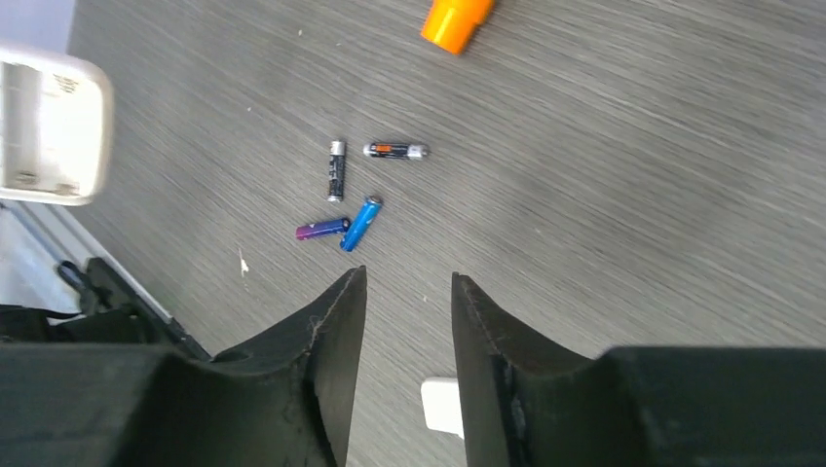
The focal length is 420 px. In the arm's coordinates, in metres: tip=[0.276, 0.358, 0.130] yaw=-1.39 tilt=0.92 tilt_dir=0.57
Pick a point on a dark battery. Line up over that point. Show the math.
Dark battery: pixel (405, 151)
Where the gripper would land: (496, 253)
Offset right in the picture ≈ -0.056 m
Offset up in the picture ≈ 0.063 m
Picture right, in the arm's axes = (cos(yaw), sin(yaw)) = (cos(-1.39), sin(-1.39)) = (0.180, -0.984)
Picture up, in the arm's axes = (-sin(yaw), cos(yaw)) = (0.984, 0.180)
Move = offset right · picture right + offset up · picture up = -0.056 · (0.180, -0.984) + 0.063 · (0.984, 0.180) = (0.052, 0.066) m
Target = tip + move = (0.276, 0.358) + (0.052, 0.066) = (0.328, 0.424) m
Distance to move = √(0.052² + 0.066²) = 0.084 m
Lined up already (within 0.02 m)? 0.084 ≥ 0.02, so no
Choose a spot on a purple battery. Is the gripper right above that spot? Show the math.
Purple battery: pixel (328, 228)
Where the gripper would land: (496, 253)
Offset right in the picture ≈ -0.118 m
Offset up in the picture ≈ 0.013 m
Picture right, in the arm's axes = (cos(yaw), sin(yaw)) = (cos(-1.39), sin(-1.39)) = (0.180, -0.984)
Picture up, in the arm's axes = (-sin(yaw), cos(yaw)) = (0.984, 0.180)
Move = offset right · picture right + offset up · picture up = -0.118 · (0.180, -0.984) + 0.013 · (0.984, 0.180) = (-0.008, 0.118) m
Target = tip + move = (0.276, 0.358) + (-0.008, 0.118) = (0.268, 0.476) m
Distance to move = √((-0.008)² + 0.118²) = 0.118 m
Lined up (within 0.02 m)? 0.118 ≥ 0.02, so no
